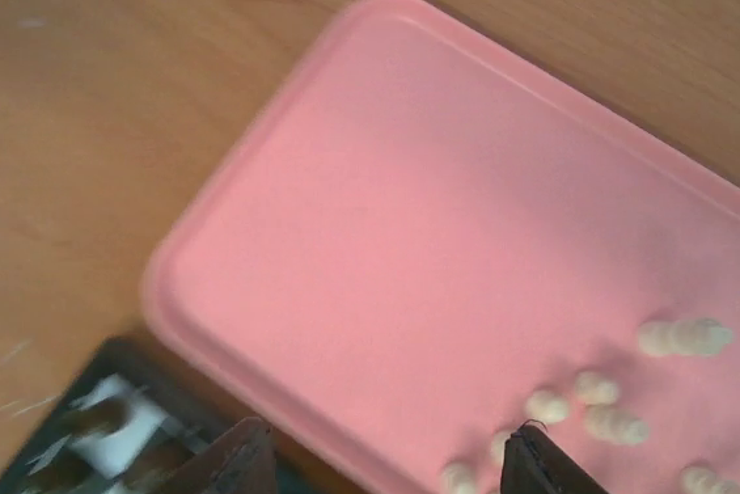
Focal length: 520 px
Find the true width of the cream-white pawn at [698, 336]. (Unit: inches)

Roughly 0.6 in.

distance the cream-white pawn at [698, 336] and the pink tray at [434, 233]
(Unit: inches)

It's about 4.9 in.

Compute the depth of the pink tray in camera coordinates. (Unit: inches)

Approximately 10.4 in.

